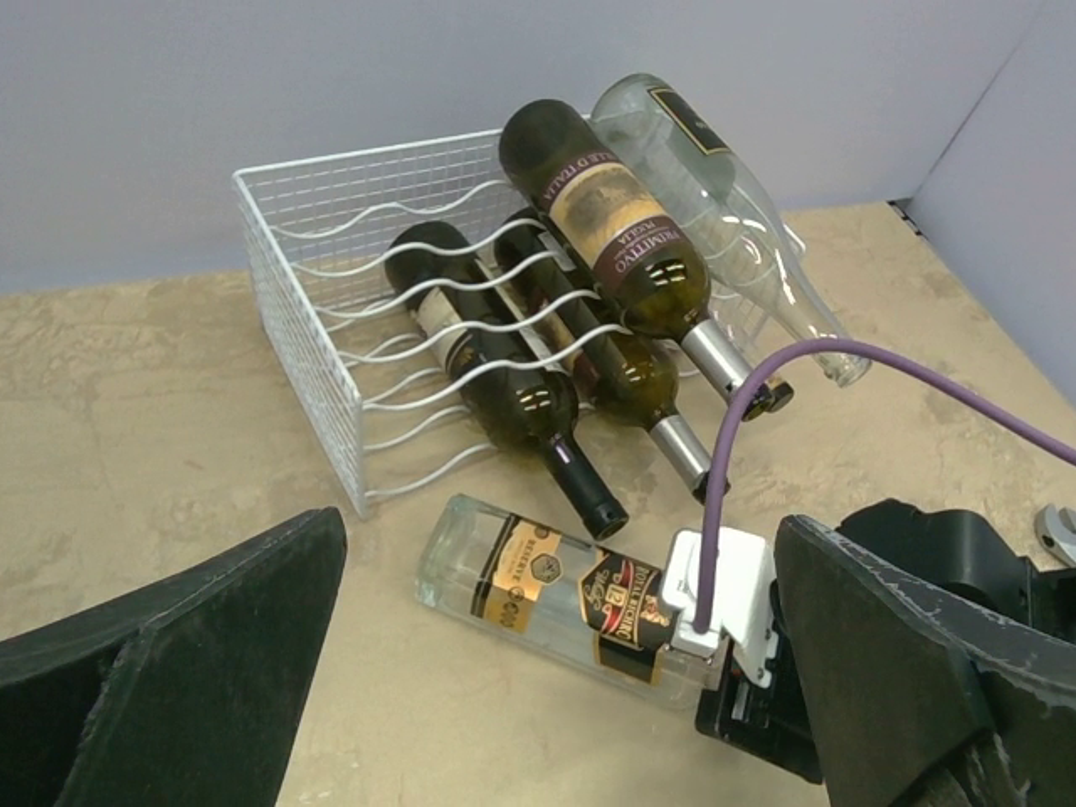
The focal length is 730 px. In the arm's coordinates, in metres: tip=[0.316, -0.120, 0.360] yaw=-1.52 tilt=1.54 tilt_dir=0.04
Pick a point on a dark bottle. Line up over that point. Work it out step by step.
Dark bottle: pixel (627, 377)
Where the gripper would land: below the image
Error right in the image: about 0.097 m
Error up in the image: about 0.299 m
Image right, in the arm's axes = (cos(yaw), sin(yaw)) = (cos(-1.52), sin(-1.52)) = (0.051, -0.999)
Image up, in the arm's axes = (-sin(yaw), cos(yaw)) = (0.999, 0.051)
Move = error right * image right + error up * image up = 0.097 * (0.051, -0.999) + 0.299 * (0.999, 0.051) = (0.304, -0.082) m
New position = tip + move = (0.316, -0.120) + (0.304, -0.082) = (0.620, -0.202) m
Length of the move = sqrt(0.304^2 + (-0.082)^2) = 0.315 m
Lined up before moving (within 0.02 m)? 0.315 >= 0.02, so no
